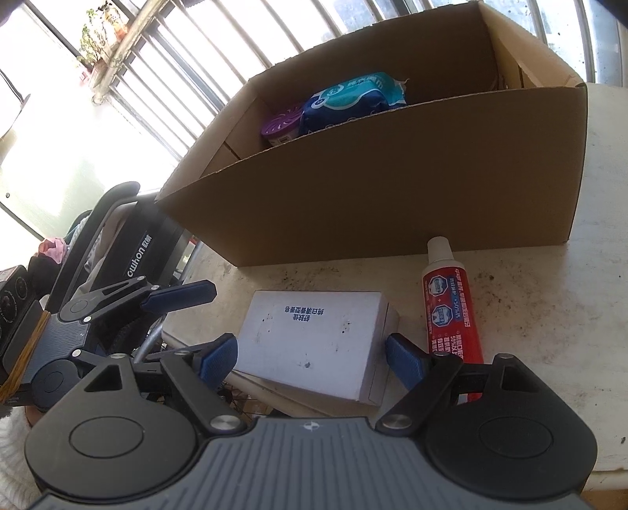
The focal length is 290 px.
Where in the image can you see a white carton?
(314, 337)

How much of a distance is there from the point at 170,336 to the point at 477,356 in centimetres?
30.8

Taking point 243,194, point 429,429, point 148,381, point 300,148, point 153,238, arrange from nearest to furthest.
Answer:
1. point 429,429
2. point 148,381
3. point 300,148
4. point 243,194
5. point 153,238

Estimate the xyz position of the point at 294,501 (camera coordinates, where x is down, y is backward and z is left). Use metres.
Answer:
(0.038, -0.036, 0.003)

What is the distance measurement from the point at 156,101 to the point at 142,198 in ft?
3.768

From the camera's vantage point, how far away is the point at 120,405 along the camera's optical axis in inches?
2.14

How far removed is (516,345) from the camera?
13.0cm

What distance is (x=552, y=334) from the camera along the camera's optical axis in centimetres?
12.1

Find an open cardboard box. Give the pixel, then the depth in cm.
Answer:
(393, 188), 14.6 cm

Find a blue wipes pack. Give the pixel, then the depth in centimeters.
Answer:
[353, 98], 24.1 centimeters

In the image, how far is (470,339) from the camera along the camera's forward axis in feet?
0.421

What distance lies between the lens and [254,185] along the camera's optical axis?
0.170 metres

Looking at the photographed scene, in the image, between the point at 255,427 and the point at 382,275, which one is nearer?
the point at 255,427

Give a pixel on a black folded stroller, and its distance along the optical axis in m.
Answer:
(134, 255), 0.485 m

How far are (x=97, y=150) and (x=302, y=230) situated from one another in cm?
164.5

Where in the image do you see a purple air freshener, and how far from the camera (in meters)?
(281, 126), 0.310 meters

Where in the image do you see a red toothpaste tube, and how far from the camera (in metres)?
(451,310), 0.138 metres

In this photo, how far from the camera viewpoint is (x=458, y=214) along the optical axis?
0.148 meters

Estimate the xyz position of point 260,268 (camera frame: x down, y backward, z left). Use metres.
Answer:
(0.000, -0.277, 0.050)

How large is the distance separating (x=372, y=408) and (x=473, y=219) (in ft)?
0.389

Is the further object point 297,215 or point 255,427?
point 297,215

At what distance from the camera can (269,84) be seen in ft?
1.021

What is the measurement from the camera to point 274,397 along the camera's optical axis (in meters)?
0.194
